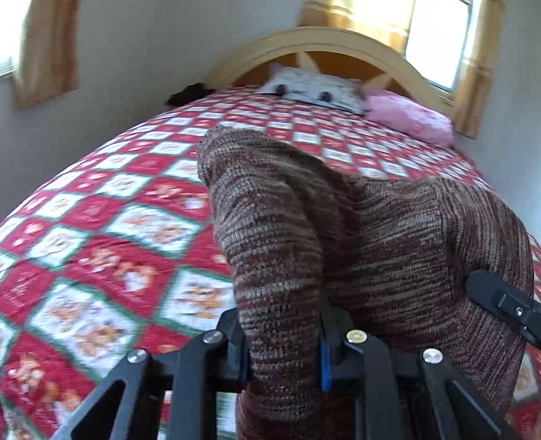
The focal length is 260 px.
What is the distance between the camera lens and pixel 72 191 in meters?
0.383

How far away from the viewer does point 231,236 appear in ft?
0.273

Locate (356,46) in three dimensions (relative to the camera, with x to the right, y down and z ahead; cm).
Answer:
(54.8, -114.7, 131.2)

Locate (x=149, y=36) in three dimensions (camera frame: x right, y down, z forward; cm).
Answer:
(-90.8, -133.3, 133.2)

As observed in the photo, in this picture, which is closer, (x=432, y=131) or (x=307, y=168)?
(x=307, y=168)

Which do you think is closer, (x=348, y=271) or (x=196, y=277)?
(x=348, y=271)

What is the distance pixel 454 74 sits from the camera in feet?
4.306

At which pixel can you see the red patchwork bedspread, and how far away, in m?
[119, 232], 0.325 m

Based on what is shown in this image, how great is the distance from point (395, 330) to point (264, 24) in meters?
1.903

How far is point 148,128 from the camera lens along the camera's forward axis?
694mm

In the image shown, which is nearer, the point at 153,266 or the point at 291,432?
the point at 291,432

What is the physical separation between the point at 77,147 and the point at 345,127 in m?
1.428

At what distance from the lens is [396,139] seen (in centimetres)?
104.2

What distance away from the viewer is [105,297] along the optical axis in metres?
0.236

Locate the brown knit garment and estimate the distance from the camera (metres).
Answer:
(375, 240), 0.124 metres

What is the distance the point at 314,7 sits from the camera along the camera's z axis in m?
1.225

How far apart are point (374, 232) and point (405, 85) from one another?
1774mm

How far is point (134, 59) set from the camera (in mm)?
1302

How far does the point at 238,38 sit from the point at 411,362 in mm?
1946
